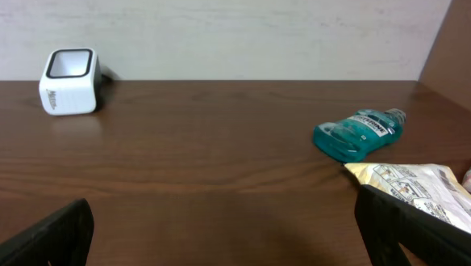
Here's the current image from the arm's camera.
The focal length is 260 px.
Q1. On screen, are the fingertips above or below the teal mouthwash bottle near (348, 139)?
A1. Below.

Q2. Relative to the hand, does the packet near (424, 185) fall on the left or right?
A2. right

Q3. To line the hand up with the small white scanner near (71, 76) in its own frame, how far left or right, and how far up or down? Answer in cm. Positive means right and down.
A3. -24.7, 4.6

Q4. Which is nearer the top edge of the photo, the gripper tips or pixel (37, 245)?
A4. The gripper tips.

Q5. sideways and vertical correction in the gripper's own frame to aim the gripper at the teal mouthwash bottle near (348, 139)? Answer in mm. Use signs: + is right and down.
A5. 184, 106

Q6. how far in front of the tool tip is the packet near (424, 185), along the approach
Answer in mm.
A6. 145

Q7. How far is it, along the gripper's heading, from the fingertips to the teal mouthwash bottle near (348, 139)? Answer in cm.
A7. 25.1

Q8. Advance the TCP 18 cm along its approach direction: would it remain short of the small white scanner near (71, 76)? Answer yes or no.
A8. Yes.

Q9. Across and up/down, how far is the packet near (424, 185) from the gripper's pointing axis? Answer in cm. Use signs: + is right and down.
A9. 21.5, 10.2

